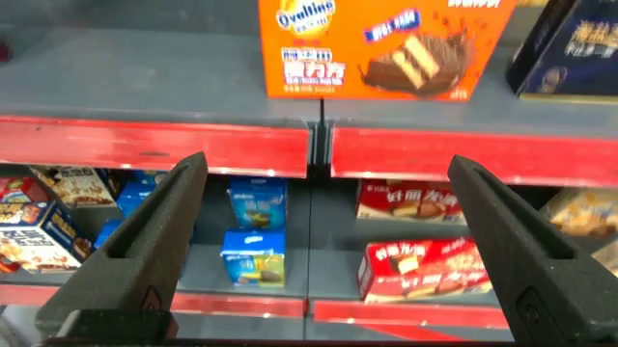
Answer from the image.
<question>Say the depth of pixel (421, 287). Use cm.</question>
<answer>49.5</answer>
<question>Locate an orange box and estimate the distance from the camera (cm). If something is missing from the image, reply 'skip'.</question>
<answer>(386, 48), 23.6 centimetres</answer>
